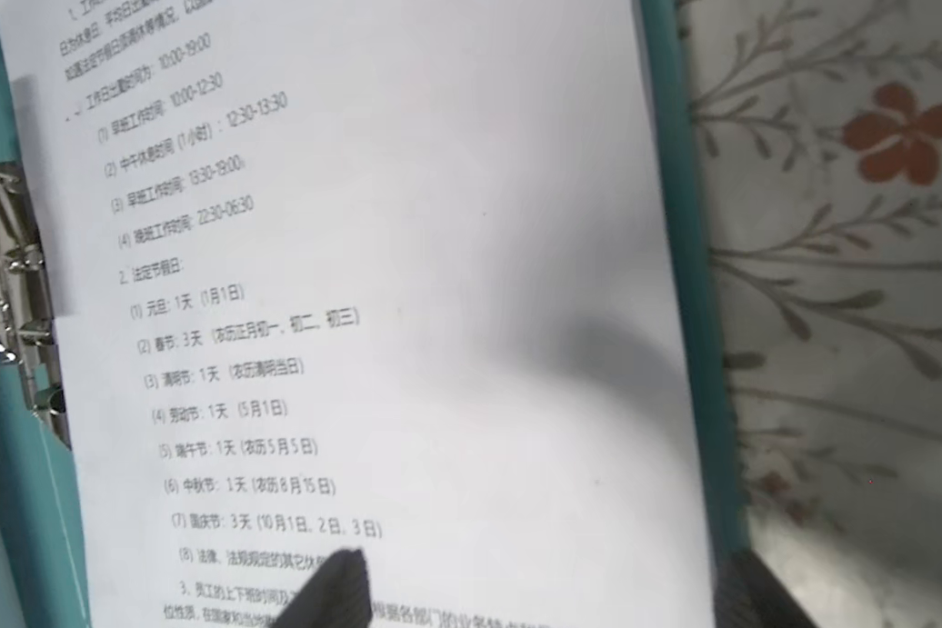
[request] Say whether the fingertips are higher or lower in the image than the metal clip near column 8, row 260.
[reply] lower
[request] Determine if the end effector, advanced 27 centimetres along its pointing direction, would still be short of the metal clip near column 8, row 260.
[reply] no
